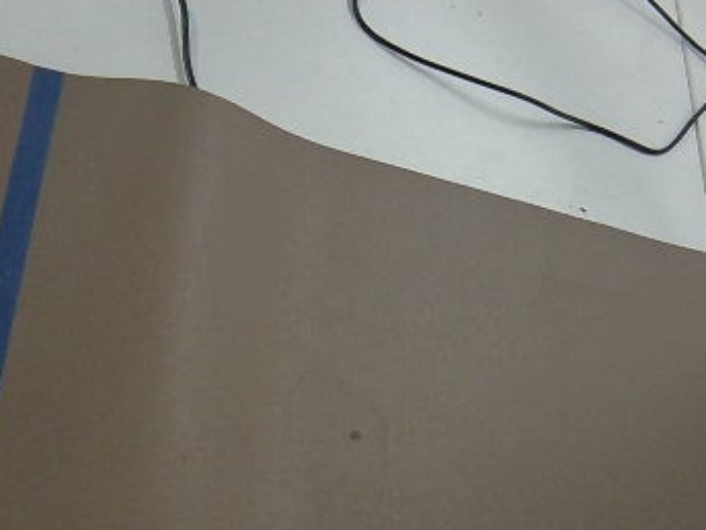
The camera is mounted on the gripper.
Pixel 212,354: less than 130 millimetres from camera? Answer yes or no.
no
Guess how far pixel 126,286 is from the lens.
about 315 millimetres
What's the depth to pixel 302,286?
about 342 millimetres
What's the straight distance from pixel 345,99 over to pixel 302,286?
about 218 millimetres
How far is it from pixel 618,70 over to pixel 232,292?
about 403 millimetres
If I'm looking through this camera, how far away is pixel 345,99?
about 535 millimetres
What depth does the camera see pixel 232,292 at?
about 330 millimetres
